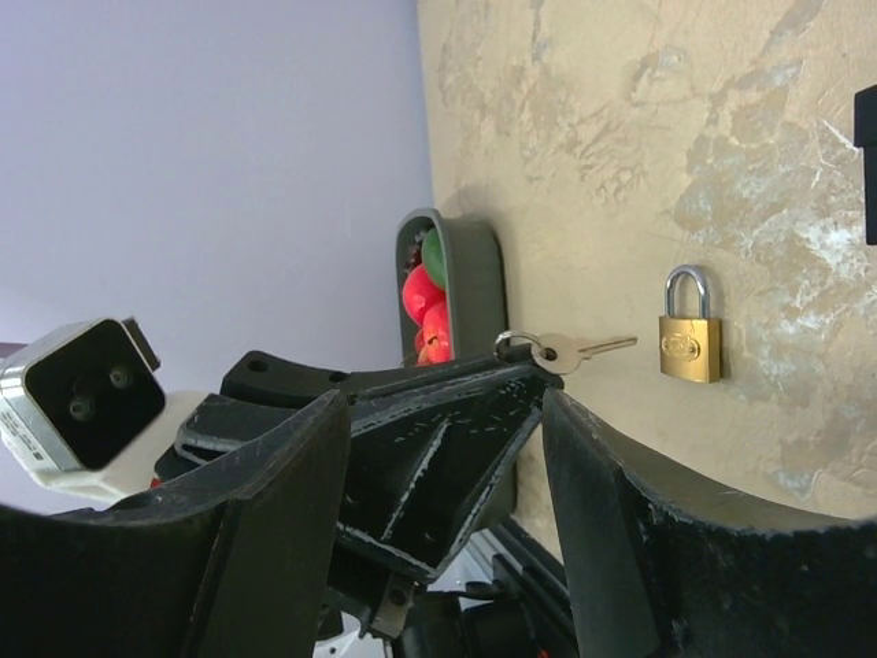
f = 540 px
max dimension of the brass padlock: 0.06 metres
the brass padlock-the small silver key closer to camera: The small silver key
